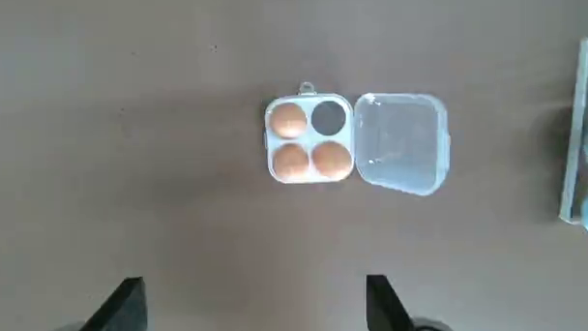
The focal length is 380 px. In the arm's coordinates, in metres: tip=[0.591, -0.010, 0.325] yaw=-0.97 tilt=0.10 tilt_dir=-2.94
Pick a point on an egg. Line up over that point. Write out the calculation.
Egg: pixel (288, 118)
Going straight down, the gripper lands at: (283, 141)
Offset right in the image ≈ 0.006 m
Offset up in the image ≈ 0.027 m
Image right, in the arm's axes = (cos(yaw), sin(yaw)) = (cos(-0.97), sin(-0.97)) = (0.565, -0.825)
Image up, in the arm's axes = (-sin(yaw), cos(yaw)) = (0.825, 0.565)
Move = offset right · image right + offset up · image up = 0.006 · (0.565, -0.825) + 0.027 · (0.825, 0.565) = (0.026, 0.010) m
New position = tip + move = (0.591, -0.010) + (0.026, 0.010) = (0.617, 0.000) m
Distance to move = √(0.026² + 0.010²) = 0.028 m
Lined up to begin with (within 0.02 m)? 0.028 ≥ 0.02, so no
